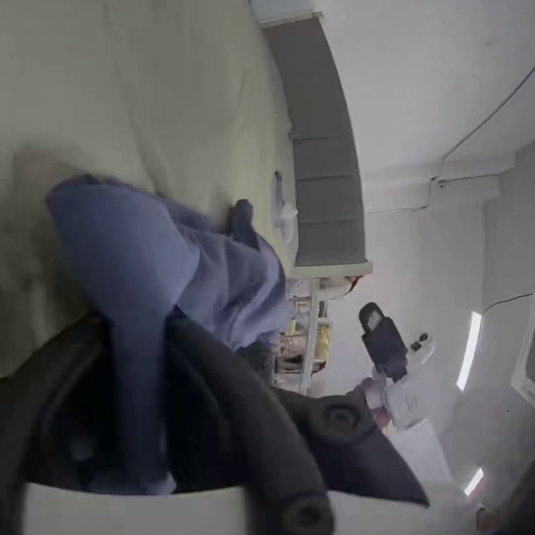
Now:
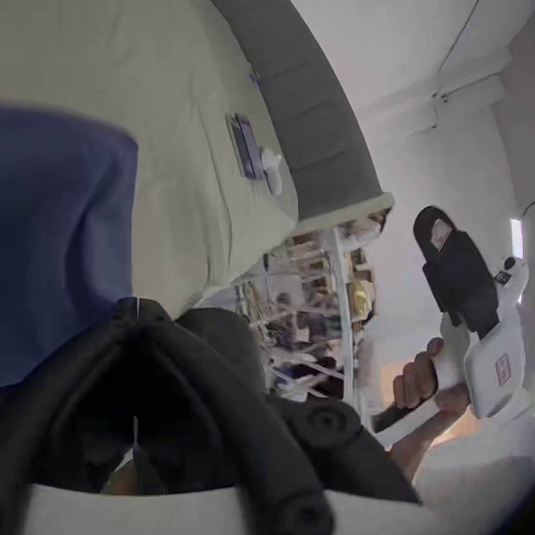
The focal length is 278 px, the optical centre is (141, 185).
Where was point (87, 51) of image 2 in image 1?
[233, 126]
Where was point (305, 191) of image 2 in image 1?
[303, 243]
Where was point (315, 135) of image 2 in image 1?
[325, 199]
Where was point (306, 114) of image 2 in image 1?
[323, 180]
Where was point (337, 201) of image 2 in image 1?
[328, 258]
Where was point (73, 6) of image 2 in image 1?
[228, 81]
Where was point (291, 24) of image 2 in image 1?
[333, 98]
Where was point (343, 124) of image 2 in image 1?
[350, 197]
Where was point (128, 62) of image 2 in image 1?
[244, 133]
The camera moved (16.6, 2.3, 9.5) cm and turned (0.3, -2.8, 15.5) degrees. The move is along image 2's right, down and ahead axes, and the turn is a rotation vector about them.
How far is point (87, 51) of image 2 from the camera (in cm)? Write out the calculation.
In image 1: (233, 126)
Lens distortion: too large to triangulate
Estimated depth ≈ 24.9 cm
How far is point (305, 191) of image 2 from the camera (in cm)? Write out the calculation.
In image 1: (303, 243)
Lens distortion: too large to triangulate
Estimated depth ≈ 76.0 cm
